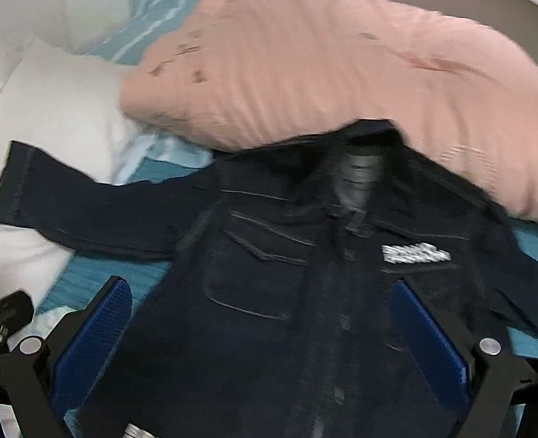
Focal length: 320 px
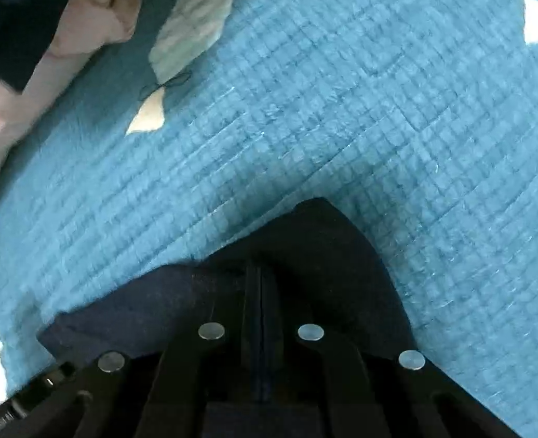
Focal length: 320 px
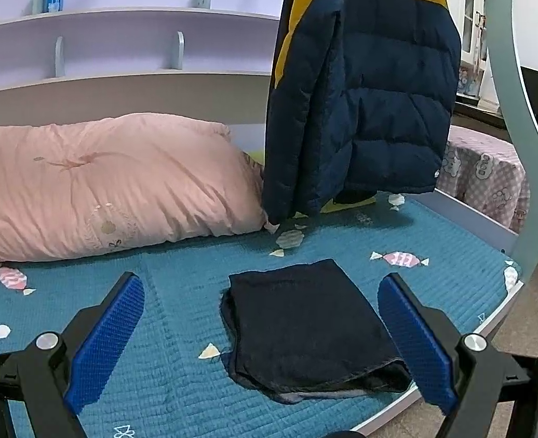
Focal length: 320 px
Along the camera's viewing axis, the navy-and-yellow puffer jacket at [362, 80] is 63.8 centimetres out.
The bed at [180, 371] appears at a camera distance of 44.7 centimetres.
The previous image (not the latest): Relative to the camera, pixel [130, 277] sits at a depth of 19.0 centimetres.
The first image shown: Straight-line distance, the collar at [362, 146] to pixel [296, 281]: 19.7 centimetres.
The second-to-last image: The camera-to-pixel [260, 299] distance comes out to 9.8 centimetres.
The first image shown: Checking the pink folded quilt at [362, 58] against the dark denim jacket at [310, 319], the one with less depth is the dark denim jacket.
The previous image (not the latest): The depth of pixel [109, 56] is 23.6 centimetres.
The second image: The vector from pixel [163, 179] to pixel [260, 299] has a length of 12.3 centimetres.
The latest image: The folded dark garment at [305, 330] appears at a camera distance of 50.7 centimetres.
